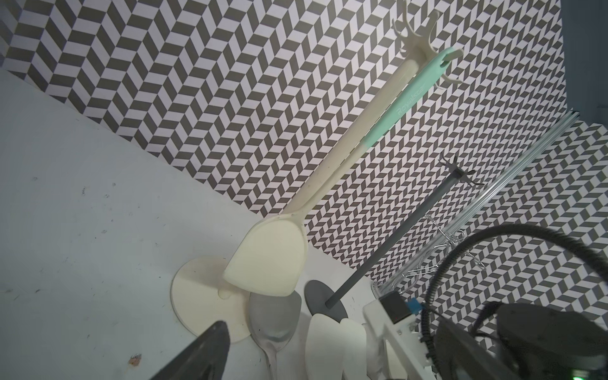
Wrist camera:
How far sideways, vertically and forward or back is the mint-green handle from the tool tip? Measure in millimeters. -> I'd say 105 mm to the right, 99 mm up and 179 mm forward.
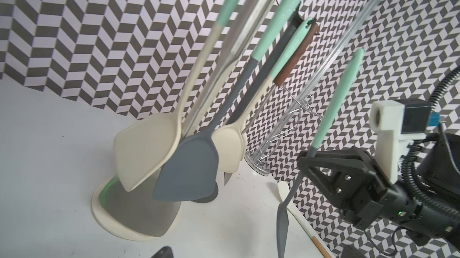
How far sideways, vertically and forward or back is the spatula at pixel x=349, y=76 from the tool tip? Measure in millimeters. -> I'd say 108 mm to the right, 73 mm up and 138 mm forward.
